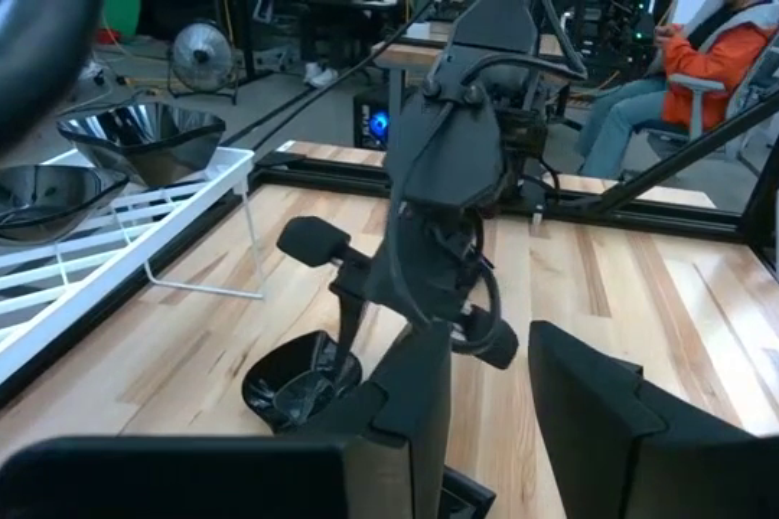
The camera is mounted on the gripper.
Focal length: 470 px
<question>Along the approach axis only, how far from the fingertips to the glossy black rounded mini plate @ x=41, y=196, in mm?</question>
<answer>199</answer>
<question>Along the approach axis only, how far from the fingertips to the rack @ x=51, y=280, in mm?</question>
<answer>145</answer>
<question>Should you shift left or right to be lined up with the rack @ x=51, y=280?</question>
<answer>left</answer>
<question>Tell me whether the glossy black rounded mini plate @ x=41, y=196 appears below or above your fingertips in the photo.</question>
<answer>above</answer>
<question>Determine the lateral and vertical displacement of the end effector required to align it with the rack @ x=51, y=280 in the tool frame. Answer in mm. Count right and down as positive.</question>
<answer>(-236, 42)</answer>
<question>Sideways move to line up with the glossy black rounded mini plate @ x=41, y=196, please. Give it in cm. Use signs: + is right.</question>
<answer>-27.6</answer>
